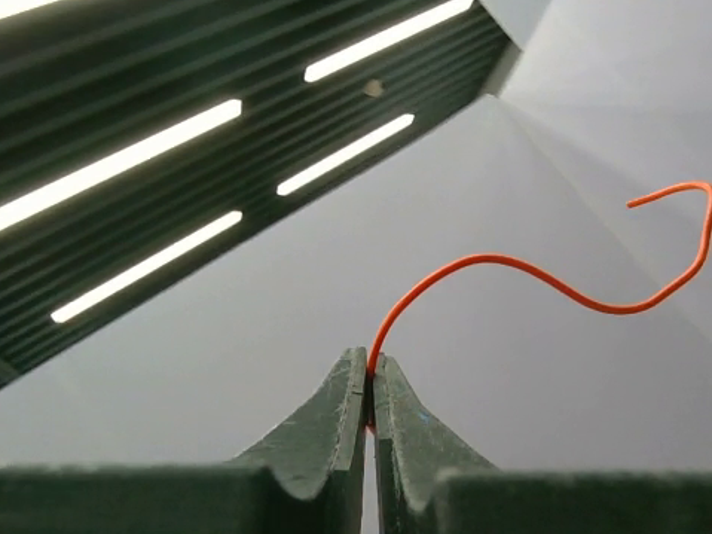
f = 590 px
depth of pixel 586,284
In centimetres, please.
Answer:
Approx. 92 centimetres
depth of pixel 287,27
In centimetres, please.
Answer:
Approx. 237 centimetres
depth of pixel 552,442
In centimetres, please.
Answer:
Approx. 81 centimetres
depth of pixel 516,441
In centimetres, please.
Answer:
Approx. 79 centimetres
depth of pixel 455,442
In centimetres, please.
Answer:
Approx. 8 centimetres
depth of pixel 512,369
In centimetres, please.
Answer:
Approx. 83 centimetres
